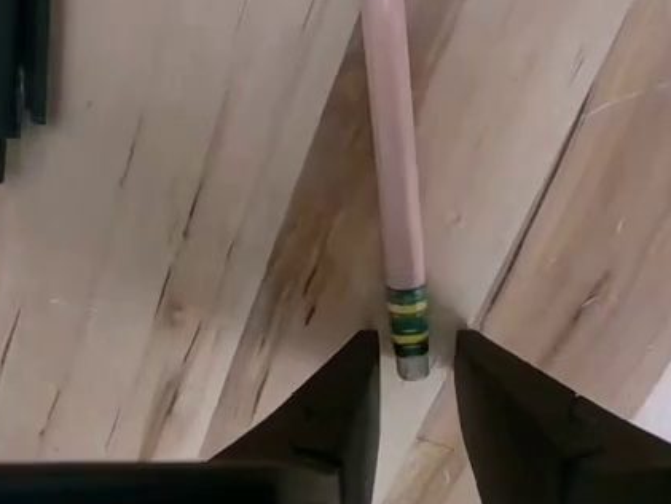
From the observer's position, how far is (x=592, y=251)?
0.337 feet

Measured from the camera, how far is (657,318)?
10.6cm

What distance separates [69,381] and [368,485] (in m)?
0.074

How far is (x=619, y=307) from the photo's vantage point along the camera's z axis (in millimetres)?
106

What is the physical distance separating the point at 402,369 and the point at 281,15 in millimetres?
73

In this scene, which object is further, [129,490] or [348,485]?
[348,485]

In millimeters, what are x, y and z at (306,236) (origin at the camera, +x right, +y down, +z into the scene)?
(-5, -3, 105)

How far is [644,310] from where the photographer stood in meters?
0.105

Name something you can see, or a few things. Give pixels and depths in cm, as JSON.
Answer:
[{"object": "pale pencil", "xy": [391, 149], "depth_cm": 9.5}]

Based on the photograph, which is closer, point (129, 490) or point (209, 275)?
point (129, 490)

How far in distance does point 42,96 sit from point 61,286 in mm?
39

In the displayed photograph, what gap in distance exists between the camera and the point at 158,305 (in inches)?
4.40

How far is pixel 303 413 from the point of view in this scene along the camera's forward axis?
0.223 ft

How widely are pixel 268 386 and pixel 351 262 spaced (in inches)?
1.37

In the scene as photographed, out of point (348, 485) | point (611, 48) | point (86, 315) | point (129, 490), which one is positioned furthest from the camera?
point (86, 315)

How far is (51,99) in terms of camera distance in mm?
101

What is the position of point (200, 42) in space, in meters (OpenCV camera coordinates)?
(-0.025, -0.038, 0.097)

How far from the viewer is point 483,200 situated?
101 mm
